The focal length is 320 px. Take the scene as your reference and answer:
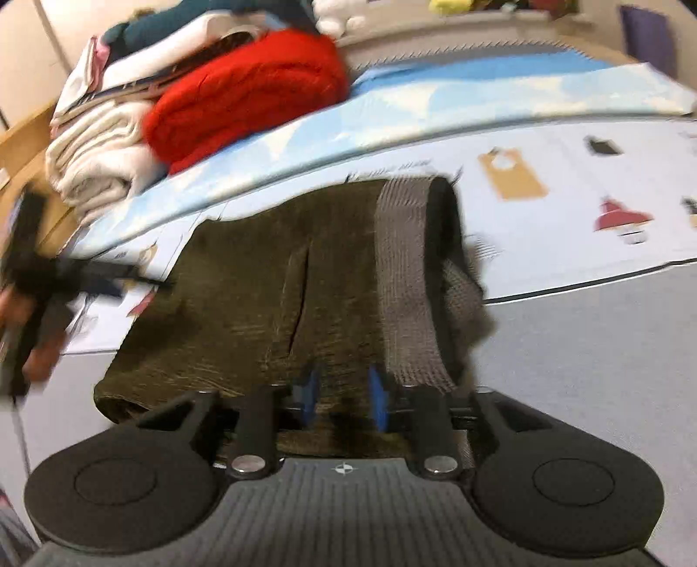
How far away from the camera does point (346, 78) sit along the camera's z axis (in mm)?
701

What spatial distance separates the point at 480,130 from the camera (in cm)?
43.8

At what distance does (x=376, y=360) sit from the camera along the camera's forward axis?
178 mm

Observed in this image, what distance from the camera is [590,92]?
43.0 centimetres

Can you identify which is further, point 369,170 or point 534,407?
point 369,170

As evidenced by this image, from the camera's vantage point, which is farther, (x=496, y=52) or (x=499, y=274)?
(x=496, y=52)

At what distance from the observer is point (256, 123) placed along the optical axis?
73.0 centimetres

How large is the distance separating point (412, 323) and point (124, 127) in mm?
1080

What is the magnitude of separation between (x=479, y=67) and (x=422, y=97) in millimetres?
302

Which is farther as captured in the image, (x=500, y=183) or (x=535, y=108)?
(x=535, y=108)

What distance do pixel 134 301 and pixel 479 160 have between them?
0.555 metres

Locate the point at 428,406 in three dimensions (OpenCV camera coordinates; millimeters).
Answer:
(22, 30, 82)

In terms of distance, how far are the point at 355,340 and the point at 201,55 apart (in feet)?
3.029

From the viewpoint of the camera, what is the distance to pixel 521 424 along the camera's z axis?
0.071 m

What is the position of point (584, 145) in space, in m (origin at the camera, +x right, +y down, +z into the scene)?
(0.341, -0.210, 0.337)

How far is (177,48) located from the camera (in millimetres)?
629

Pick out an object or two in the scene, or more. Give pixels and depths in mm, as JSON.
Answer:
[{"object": "printed sheet", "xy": [587, 244], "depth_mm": 243}, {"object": "pants", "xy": [244, 297], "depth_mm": 282}]

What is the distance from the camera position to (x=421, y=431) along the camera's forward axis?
0.229 feet
